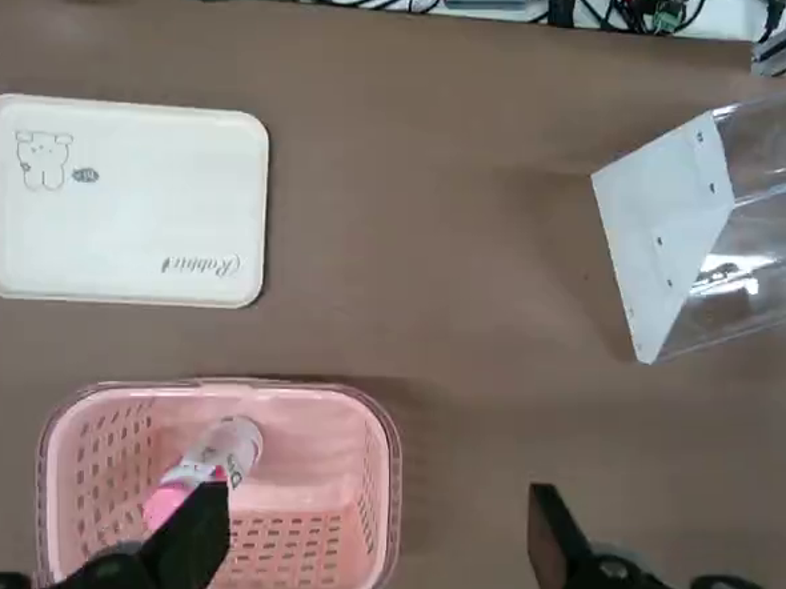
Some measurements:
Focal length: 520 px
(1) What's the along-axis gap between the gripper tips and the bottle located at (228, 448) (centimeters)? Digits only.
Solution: 33
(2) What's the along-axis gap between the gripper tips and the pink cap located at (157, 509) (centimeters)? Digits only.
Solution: 22
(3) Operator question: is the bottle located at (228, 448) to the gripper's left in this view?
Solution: Yes.
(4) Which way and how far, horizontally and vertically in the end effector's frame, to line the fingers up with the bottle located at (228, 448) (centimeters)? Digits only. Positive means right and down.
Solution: -17, 11
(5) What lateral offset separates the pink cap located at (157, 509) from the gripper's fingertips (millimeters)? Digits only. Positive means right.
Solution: -189
